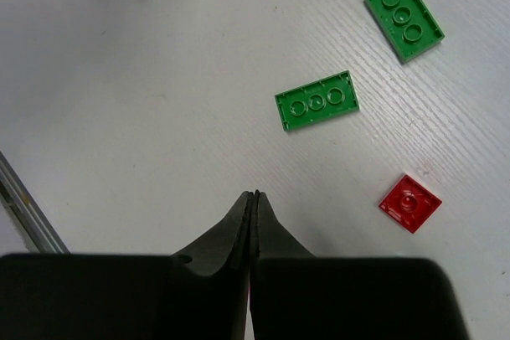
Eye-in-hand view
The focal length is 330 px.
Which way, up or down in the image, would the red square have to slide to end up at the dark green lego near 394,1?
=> Up.
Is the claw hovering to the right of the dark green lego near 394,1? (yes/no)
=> No.
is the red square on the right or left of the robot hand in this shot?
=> Right.
